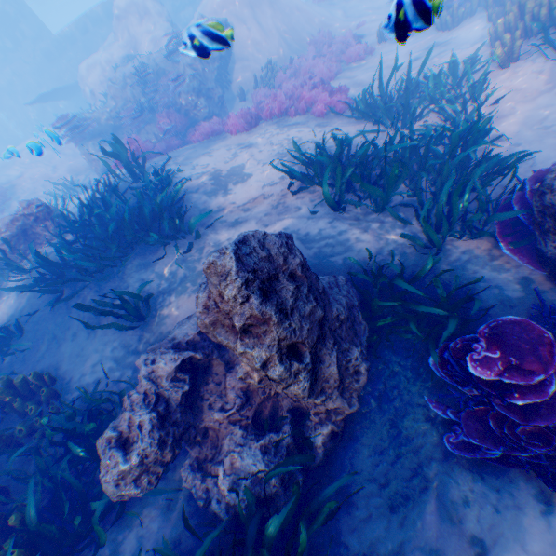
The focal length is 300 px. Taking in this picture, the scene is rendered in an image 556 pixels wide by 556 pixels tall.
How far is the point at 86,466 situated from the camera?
4650mm

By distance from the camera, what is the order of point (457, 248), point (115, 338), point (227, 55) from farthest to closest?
point (227, 55)
point (115, 338)
point (457, 248)

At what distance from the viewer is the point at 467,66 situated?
7639 mm

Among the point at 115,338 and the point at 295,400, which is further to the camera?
the point at 115,338

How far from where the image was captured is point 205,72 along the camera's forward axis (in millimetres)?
13290

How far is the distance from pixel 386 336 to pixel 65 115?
16409mm

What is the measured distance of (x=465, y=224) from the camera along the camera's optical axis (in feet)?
15.4

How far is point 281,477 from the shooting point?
11.5 ft

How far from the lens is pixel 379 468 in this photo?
3641mm

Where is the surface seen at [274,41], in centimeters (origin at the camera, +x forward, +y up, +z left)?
(1458, 1149, 20)

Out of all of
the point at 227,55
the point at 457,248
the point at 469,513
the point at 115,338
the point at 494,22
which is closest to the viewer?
the point at 469,513

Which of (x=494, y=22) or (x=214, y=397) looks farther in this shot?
(x=494, y=22)

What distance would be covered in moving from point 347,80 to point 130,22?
1517cm

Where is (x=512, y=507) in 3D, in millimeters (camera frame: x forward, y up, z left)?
(3060, -2328, -2380)

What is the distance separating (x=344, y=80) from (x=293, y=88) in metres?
1.99

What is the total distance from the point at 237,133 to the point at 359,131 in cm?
446

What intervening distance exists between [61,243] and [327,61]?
1279 cm

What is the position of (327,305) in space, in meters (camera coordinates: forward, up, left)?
(3.56, -0.32, -0.58)

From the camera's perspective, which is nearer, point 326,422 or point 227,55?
point 326,422

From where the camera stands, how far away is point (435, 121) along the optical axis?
763 cm

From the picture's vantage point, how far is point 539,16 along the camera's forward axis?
7.26 meters

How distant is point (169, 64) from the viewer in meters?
14.4

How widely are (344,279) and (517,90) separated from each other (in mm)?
6744
